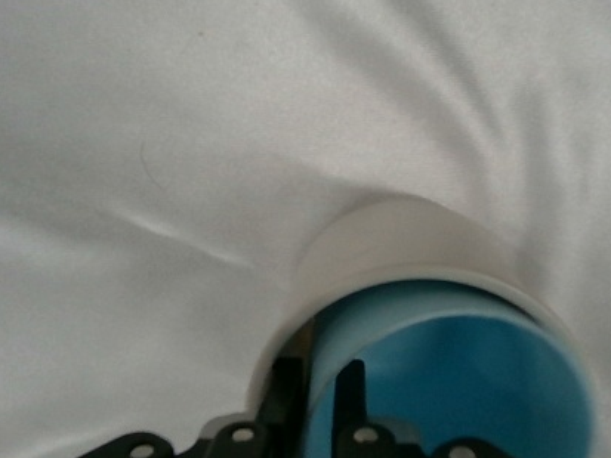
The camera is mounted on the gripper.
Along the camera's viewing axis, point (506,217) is 22.3 centimetres out.
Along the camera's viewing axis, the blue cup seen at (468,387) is 20.8 centimetres out.
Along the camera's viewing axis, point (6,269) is 24.2 centimetres out.
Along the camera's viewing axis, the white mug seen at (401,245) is 18.3 centimetres out.
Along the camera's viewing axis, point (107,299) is 24.3 centimetres out.
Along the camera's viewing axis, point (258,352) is 24.8 centimetres out.
